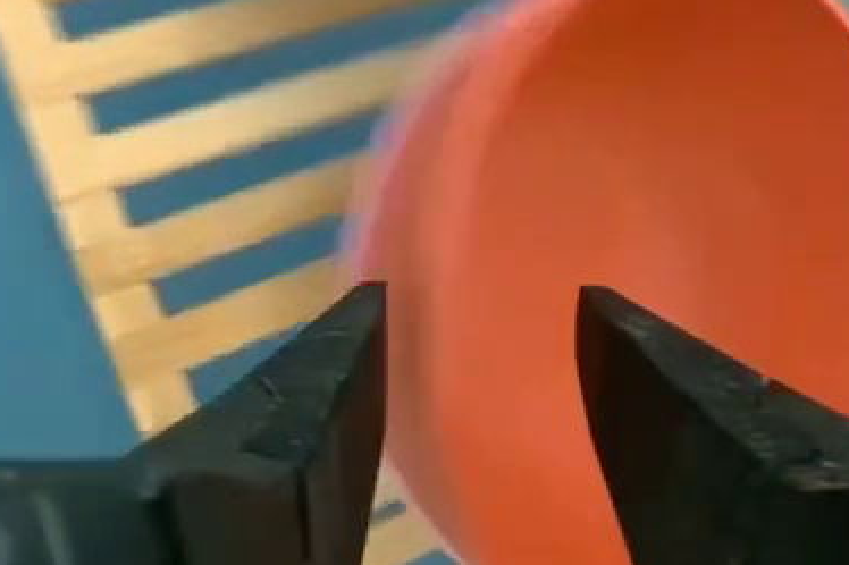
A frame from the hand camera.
From the fingertips, how far forward (along the gripper axis) is the red bowl at (702, 164), in centimetres? Use a full sentence. -> In the gripper's forward direction, the gap from the tips to the red bowl at (702, 164) measures 9.0 cm.
How far is the red bowl at (702, 164) laterally from where the fingertips are, in centimetres? Use a full sentence. -> For the fingers to line up with the red bowl at (702, 164), the hand should shift 6.7 cm to the right.
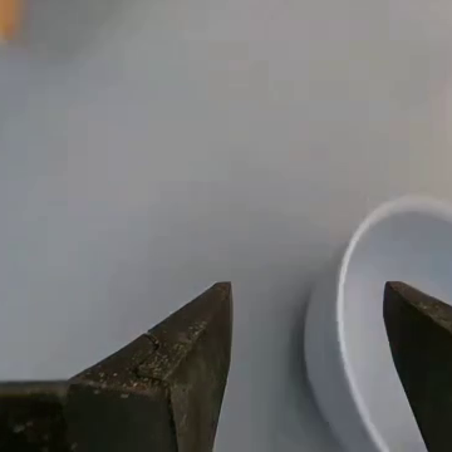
From the fingertips, how far forward (along the gripper axis) is the bowl at (432, 258), in centimetres? Use a full sentence. -> In the gripper's forward direction, the gap from the tips to the bowl at (432, 258) measures 14.5 cm.
How far is the bowl at (432, 258) laterally from where the fingertips are, in centimetres? Use a full sentence. -> For the fingers to line up with the bowl at (432, 258), the hand should shift 9.3 cm to the right.
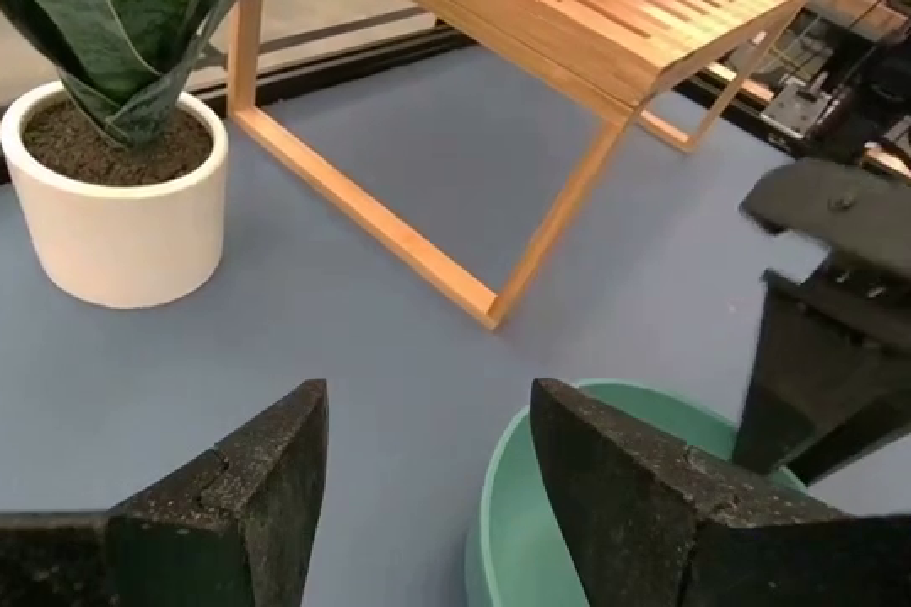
How far is the green bowl at (603, 496) laterally from where the fingertips are, in centimetres? Use a full sentence. -> For the fingers to line up with the green bowl at (603, 496), the hand should shift 2.2 cm to the right.
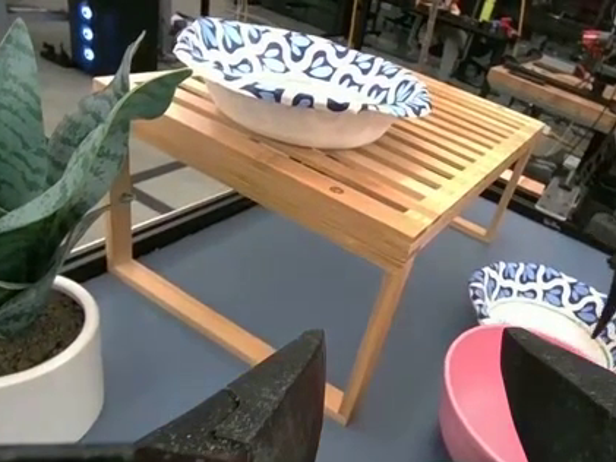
How far is the shelf legs at (214, 326) laterally from where the fingertips are, in centimetres? Use a full sentence. -> For the fingers to line up with the shelf legs at (214, 326), the hand should shift 13.7 cm to the left.
